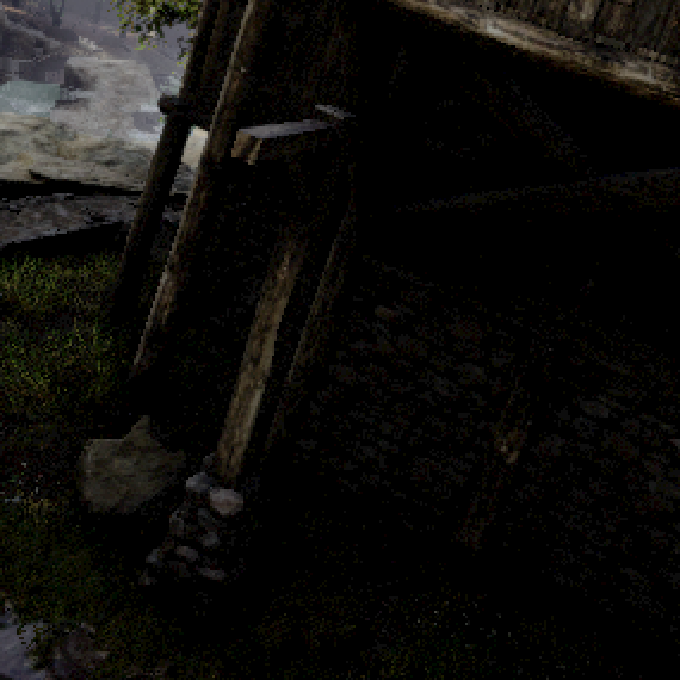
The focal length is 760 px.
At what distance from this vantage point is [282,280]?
21.8 feet

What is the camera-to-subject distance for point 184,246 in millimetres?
10083

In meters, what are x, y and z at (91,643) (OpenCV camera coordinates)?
(-1.96, 2.33, 7.07)

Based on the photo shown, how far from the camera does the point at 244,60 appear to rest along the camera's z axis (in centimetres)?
897

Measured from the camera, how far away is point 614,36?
5095 mm

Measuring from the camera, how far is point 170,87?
6453 cm

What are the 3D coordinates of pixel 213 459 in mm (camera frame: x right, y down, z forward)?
(-1119, 998, 7495)

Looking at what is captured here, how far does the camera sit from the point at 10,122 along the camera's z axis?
84.4ft

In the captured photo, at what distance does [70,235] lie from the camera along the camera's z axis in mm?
18822

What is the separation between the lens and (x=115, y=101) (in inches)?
1899

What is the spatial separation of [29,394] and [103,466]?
2.18m

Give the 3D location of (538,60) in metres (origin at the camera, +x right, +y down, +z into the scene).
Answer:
(1.48, -2.10, 5.34)

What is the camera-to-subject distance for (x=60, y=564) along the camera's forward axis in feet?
25.5

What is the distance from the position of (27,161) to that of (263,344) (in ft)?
63.3

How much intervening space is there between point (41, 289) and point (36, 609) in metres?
8.47
